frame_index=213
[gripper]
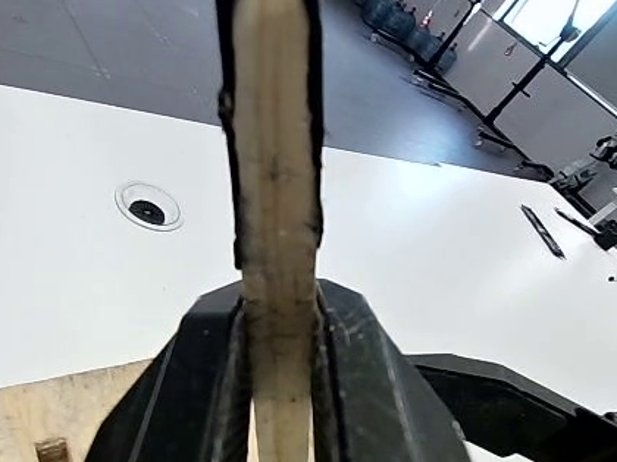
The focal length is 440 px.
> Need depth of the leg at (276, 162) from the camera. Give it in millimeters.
Approx. 64 millimeters.
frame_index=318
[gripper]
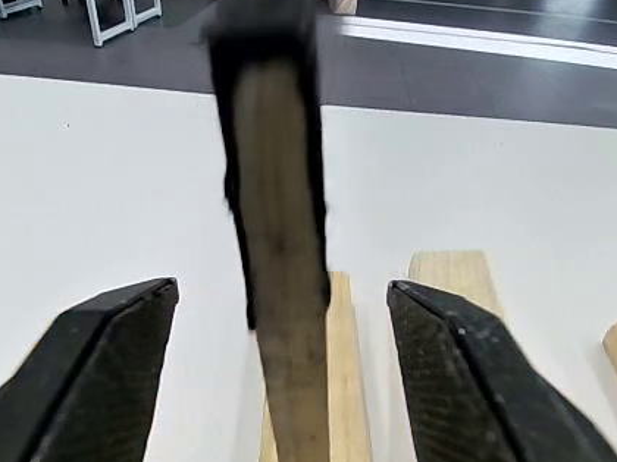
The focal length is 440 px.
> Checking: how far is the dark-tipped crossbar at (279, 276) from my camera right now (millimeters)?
Approx. 63 millimeters.
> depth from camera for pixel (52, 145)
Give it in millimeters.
Approx. 342 millimeters.
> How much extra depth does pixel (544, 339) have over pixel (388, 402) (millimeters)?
Approx. 35 millimeters.
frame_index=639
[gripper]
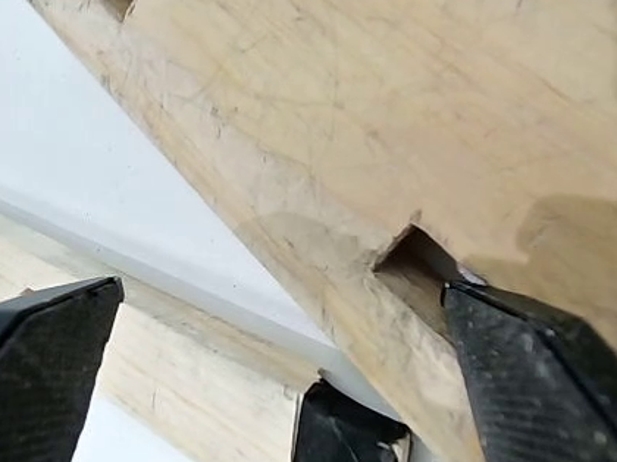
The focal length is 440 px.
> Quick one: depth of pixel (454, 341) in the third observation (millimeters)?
Approx. 89 millimeters.
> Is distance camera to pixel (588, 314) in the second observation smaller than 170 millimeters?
No.
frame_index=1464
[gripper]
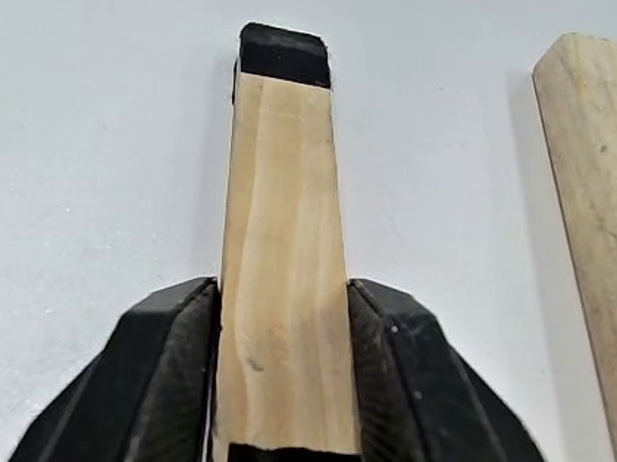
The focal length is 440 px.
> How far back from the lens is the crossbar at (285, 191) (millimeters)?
Approx. 106 millimeters.
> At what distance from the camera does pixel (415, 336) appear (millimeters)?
Approx. 70 millimeters.
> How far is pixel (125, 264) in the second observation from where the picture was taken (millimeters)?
Approx. 235 millimeters.
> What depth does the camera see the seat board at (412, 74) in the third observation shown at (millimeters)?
Approx. 96 millimeters.
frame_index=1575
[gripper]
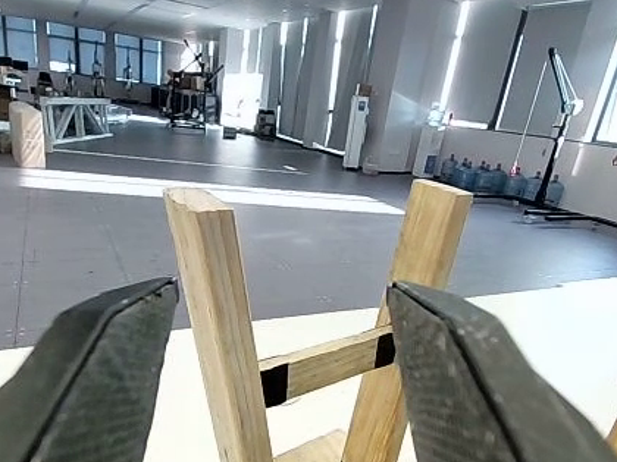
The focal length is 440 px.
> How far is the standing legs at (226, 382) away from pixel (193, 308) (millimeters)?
Approx. 39 millimeters.
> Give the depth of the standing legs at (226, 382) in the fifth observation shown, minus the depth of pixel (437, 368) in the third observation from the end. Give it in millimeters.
115 millimeters.
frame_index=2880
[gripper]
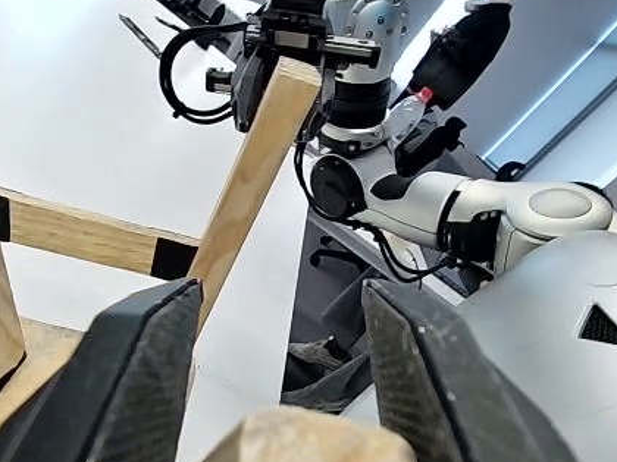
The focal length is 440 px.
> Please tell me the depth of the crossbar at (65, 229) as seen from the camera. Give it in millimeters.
Approx. 204 millimeters.
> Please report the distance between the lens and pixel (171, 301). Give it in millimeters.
Approx. 81 millimeters.
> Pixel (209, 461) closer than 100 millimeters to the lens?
Yes.
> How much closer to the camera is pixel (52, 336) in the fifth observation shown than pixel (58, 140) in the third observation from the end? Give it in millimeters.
49 millimeters.
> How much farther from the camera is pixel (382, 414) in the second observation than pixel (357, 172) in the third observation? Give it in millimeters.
69 millimeters.
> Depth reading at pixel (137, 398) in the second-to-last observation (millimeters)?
Approx. 76 millimeters.
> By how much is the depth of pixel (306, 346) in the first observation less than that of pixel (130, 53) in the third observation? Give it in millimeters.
51 millimeters.
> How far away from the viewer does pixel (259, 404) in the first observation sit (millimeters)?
Approx. 84 millimeters.
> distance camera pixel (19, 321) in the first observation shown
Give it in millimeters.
Approx. 247 millimeters.
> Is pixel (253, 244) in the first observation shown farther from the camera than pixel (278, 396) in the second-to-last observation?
No.
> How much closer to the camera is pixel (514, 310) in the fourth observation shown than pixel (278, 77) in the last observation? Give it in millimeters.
54 millimeters.
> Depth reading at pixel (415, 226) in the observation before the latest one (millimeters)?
Approx. 281 millimeters.
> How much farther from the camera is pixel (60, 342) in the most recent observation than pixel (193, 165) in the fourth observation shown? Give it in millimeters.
191 millimeters.
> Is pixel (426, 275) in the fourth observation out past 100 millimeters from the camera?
Yes.
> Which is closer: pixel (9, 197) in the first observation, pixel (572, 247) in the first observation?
Pixel (9, 197) in the first observation.
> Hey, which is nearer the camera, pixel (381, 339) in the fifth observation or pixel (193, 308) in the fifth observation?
Pixel (193, 308) in the fifth observation.
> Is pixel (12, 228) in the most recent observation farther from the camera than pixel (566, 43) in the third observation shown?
Yes.
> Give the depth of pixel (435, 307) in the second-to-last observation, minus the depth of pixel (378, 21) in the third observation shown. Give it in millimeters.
-22 millimeters.
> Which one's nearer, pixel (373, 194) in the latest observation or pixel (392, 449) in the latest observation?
Pixel (392, 449) in the latest observation.
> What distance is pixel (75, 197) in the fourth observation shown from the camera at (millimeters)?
Approx. 109 millimeters.
